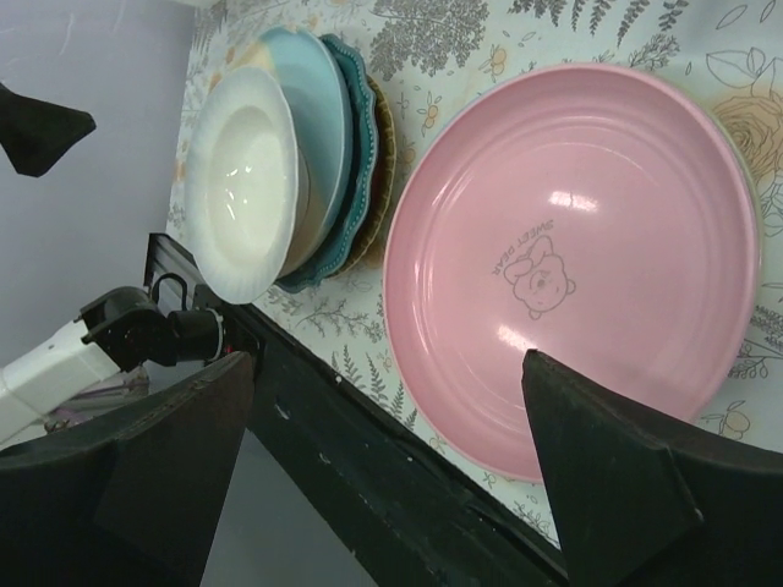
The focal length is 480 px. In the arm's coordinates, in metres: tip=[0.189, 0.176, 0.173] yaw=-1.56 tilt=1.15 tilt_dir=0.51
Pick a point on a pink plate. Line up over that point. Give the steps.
Pink plate: pixel (575, 223)
Going straight down, the gripper lands at: (574, 347)
Error right in the picture ≈ 0.001 m
Error up in the picture ≈ 0.061 m
Picture right, in the arm's axes = (cos(yaw), sin(yaw)) = (cos(-1.56), sin(-1.56)) = (0.011, -1.000)
Picture up, in the arm's axes = (-sin(yaw), cos(yaw)) = (1.000, 0.011)
Move = error right · picture right + error up · picture up = 0.001 · (0.011, -1.000) + 0.061 · (1.000, 0.011) = (0.061, 0.000) m
Goal = tip + move = (0.189, 0.176) + (0.061, 0.000) = (0.250, 0.176) m
Distance to move = √(0.061² + 0.000²) = 0.061 m
Lined up before the move (within 0.02 m)? 0.061 ≥ 0.02, so no
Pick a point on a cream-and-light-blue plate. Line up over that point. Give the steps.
Cream-and-light-blue plate: pixel (306, 70)
Going straight down, the gripper lands at: (574, 347)
Error right in the picture ≈ -0.195 m
Error up in the picture ≈ 0.205 m
Picture right, in the arm's axes = (cos(yaw), sin(yaw)) = (cos(-1.56), sin(-1.56)) = (0.011, -1.000)
Picture up, in the arm's axes = (-sin(yaw), cos(yaw)) = (1.000, 0.011)
Move = error right · picture right + error up · picture up = -0.195 · (0.011, -1.000) + 0.205 · (1.000, 0.011) = (0.203, 0.197) m
Goal = tip + move = (0.189, 0.176) + (0.203, 0.197) = (0.392, 0.373) m
Distance to move = √(0.203² + 0.197²) = 0.283 m
Lined up before the move (within 0.02 m)? 0.283 ≥ 0.02, so no
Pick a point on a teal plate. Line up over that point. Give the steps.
Teal plate: pixel (330, 256)
Going straight down, the gripper lands at: (574, 347)
Error right in the picture ≈ -0.182 m
Error up in the picture ≈ 0.062 m
Picture right, in the arm's axes = (cos(yaw), sin(yaw)) = (cos(-1.56), sin(-1.56)) = (0.011, -1.000)
Picture up, in the arm's axes = (-sin(yaw), cos(yaw)) = (1.000, 0.011)
Move = error right · picture right + error up · picture up = -0.182 · (0.011, -1.000) + 0.062 · (1.000, 0.011) = (0.060, 0.183) m
Goal = tip + move = (0.189, 0.176) + (0.060, 0.183) = (0.249, 0.359) m
Distance to move = √(0.060² + 0.183²) = 0.193 m
Lined up before the move (within 0.02 m)? 0.193 ≥ 0.02, so no
